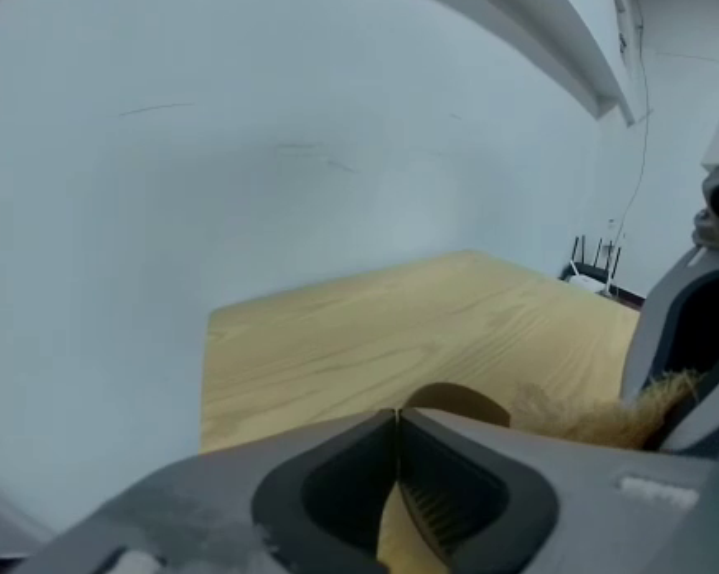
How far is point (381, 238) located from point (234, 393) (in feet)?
1.15

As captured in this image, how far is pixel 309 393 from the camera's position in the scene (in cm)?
22.9

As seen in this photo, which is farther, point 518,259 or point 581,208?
point 581,208

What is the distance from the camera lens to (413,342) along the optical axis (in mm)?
282

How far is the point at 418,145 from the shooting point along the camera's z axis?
0.43m

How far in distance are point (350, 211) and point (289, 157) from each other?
0.436 feet

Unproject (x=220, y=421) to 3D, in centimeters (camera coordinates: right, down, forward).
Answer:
(-13.0, 12.3, 20.1)

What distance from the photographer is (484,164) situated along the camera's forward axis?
526mm

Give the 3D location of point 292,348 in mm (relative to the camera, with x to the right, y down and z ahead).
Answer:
(-79, 72, 285)

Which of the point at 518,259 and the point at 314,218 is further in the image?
the point at 518,259

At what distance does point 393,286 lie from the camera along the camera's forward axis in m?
0.41

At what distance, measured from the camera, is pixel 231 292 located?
0.37 meters

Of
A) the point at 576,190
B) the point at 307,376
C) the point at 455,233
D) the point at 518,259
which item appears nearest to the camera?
the point at 307,376

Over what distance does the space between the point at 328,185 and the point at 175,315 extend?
1.018 ft

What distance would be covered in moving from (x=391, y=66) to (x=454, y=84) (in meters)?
0.16

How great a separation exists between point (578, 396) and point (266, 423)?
0.30m

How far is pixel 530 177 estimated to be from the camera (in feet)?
2.08

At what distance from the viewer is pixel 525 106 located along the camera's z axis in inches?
20.86

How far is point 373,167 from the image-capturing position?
407 millimetres

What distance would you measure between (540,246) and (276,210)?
916 millimetres

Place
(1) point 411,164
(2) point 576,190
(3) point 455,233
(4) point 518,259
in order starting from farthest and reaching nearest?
(2) point 576,190 → (4) point 518,259 → (3) point 455,233 → (1) point 411,164

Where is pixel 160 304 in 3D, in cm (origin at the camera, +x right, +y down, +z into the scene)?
(-29.2, 2.6, 32.0)

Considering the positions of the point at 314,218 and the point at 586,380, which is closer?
the point at 586,380
